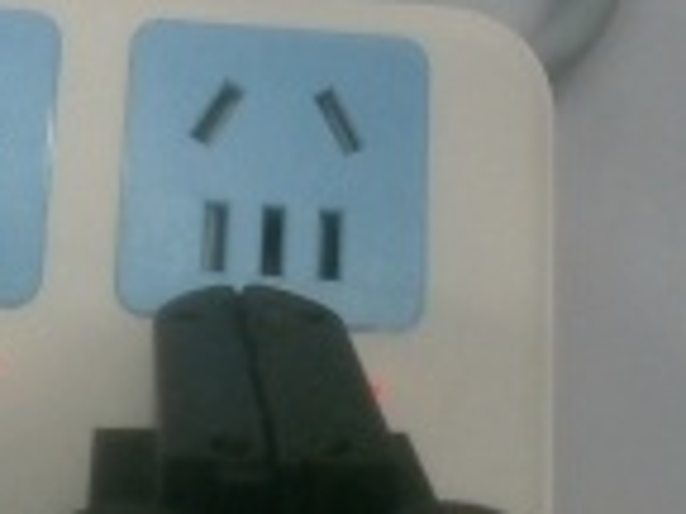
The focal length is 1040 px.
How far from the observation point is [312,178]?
0.120 metres

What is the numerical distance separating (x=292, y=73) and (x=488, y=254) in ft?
0.100

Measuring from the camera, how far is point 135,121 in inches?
4.58

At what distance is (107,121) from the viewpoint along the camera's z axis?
116 mm

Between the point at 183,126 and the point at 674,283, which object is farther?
the point at 674,283

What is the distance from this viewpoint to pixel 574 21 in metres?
0.157

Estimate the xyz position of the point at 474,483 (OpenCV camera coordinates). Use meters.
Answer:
(0.014, 0.025, 0.118)

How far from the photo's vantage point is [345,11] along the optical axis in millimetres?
125

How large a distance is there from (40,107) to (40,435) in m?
0.037

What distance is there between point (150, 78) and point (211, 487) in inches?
2.27

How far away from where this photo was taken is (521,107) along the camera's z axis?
0.419 feet

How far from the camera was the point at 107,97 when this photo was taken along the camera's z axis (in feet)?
0.381

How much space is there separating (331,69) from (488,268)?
2.9cm

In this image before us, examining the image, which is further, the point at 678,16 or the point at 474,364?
the point at 678,16

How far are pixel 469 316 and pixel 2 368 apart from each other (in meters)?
0.052

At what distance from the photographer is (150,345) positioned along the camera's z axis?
0.112 metres

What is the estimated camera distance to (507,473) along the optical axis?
11.9cm

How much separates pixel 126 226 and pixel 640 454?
0.083m

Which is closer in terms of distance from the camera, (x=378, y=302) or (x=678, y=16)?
(x=378, y=302)

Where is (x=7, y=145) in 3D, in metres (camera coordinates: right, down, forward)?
(-0.038, -0.013, 0.113)

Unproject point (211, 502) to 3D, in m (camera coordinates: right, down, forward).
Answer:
(-0.010, 0.018, 0.076)
